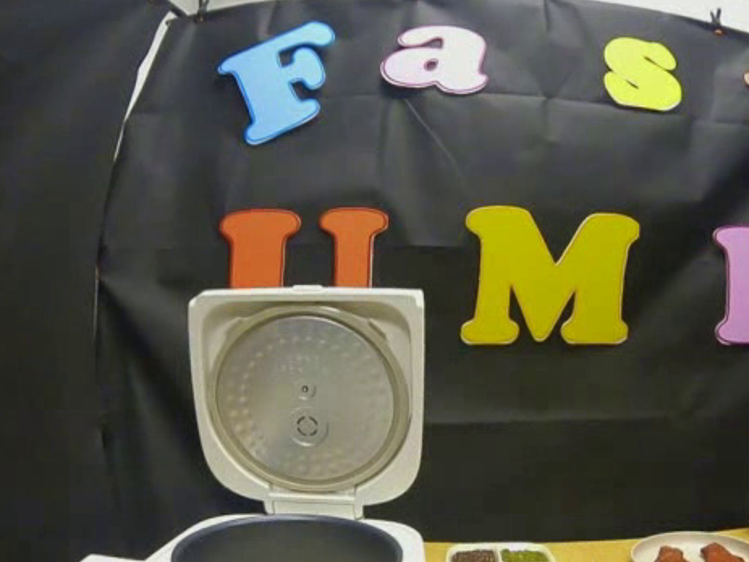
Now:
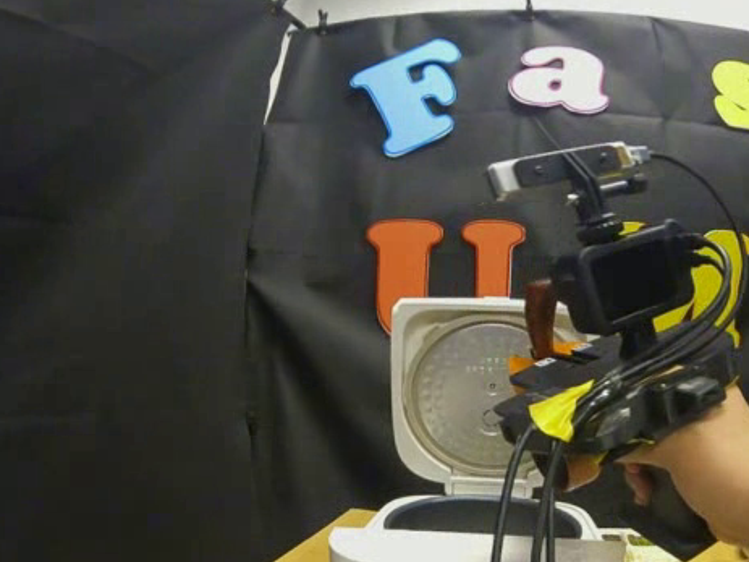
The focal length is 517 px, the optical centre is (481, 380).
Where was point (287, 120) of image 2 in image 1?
[150, 110]
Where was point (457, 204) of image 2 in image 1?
[317, 192]
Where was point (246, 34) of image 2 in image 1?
[119, 24]
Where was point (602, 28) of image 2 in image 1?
[490, 6]
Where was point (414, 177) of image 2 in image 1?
[275, 165]
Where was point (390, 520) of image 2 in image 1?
[183, 546]
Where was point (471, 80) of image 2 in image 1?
[343, 62]
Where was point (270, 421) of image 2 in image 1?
[125, 431]
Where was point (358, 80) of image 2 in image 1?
[227, 66]
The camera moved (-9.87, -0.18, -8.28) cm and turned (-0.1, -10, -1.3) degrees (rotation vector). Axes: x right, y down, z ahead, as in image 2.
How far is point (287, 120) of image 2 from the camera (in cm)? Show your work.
In image 1: (150, 110)
Lens distortion: too large to triangulate
Estimated depth ≈ 100.2 cm
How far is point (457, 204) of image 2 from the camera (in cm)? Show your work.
In image 1: (317, 192)
Lens distortion: too large to triangulate
Estimated depth ≈ 100.7 cm
